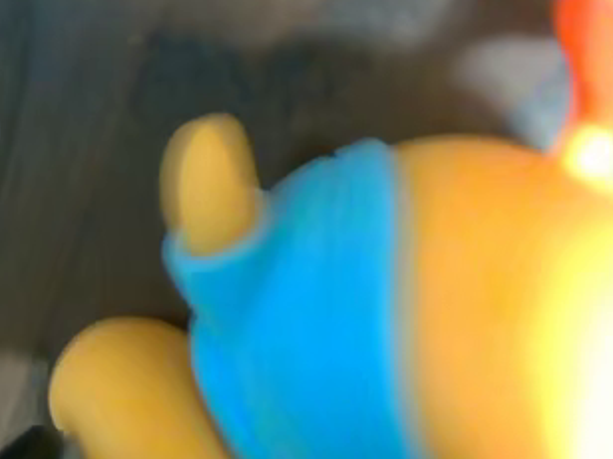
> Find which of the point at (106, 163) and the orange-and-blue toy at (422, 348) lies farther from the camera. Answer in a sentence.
In terms of distance to the camera, between the point at (106, 163) and the orange-and-blue toy at (422, 348) the larger belongs to the point at (106, 163).
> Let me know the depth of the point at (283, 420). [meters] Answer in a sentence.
The camera sees the point at (283, 420) at a depth of 0.077 m.
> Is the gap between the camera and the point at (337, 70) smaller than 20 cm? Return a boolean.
True
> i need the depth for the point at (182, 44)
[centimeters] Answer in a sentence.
Seen from the camera, the point at (182, 44) lies at a depth of 9.3 cm.
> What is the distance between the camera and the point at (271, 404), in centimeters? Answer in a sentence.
From where the picture was taken, the point at (271, 404) is about 7.7 cm away.
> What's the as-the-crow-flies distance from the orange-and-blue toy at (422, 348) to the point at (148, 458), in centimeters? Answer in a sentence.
The orange-and-blue toy at (422, 348) and the point at (148, 458) are 3.9 cm apart.
